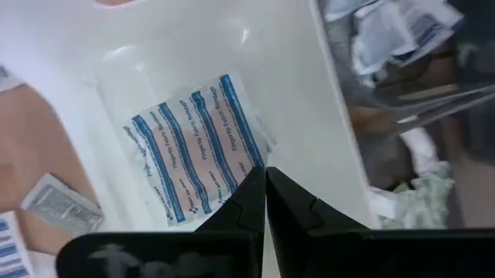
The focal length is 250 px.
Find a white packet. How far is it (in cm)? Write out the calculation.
Position in the image: (57, 204)
Opposite edges: (53, 224), (76, 192)
Size in pixels = sqrt((76 - 53)**2 + (224 - 192)**2) = 39 px
Physical size ~ 2.6 cm
Depth = focal length * physical size / size in pixels = 250 * 2.6 / 39 = 16.7 cm
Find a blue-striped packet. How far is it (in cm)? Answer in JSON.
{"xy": [14, 265], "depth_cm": 16.8}
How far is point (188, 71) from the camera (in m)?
0.18
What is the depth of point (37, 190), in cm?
17.3
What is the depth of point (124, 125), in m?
0.18
